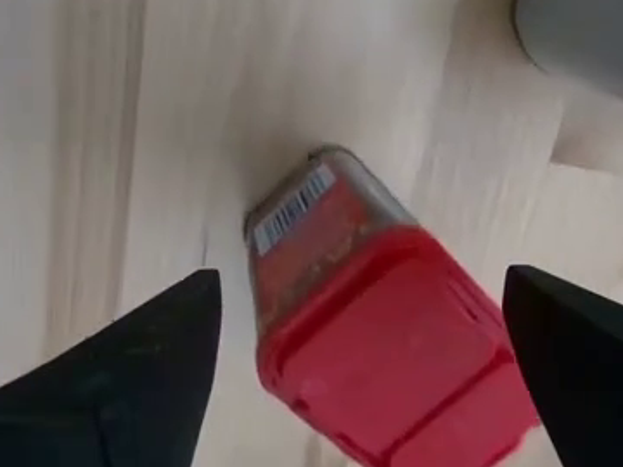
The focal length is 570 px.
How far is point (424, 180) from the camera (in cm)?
19.2
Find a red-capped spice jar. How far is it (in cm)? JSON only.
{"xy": [379, 346], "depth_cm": 11.7}
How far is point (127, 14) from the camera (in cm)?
16.2
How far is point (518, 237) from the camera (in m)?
0.205
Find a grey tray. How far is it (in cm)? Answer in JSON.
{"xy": [620, 21], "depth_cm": 12.4}
